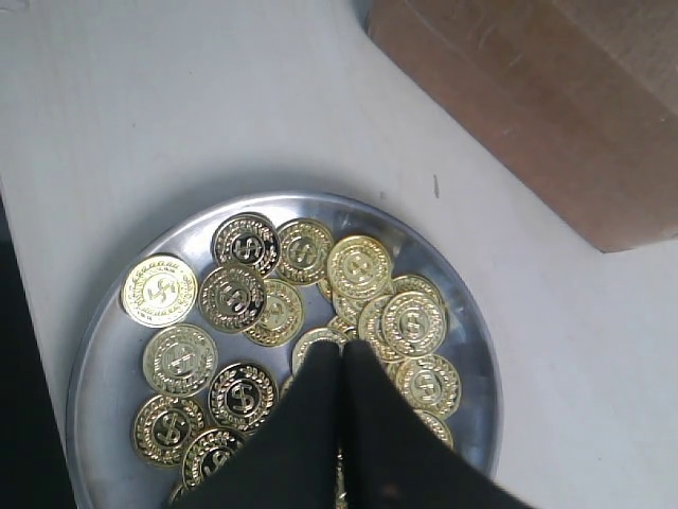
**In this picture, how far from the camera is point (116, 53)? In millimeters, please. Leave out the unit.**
277

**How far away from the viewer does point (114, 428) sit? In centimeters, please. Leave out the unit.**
23.8

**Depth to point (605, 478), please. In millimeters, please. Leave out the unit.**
277

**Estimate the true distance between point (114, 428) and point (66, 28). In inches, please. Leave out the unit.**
8.0

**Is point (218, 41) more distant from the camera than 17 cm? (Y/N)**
Y.

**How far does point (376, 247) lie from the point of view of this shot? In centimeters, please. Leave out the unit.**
27.1

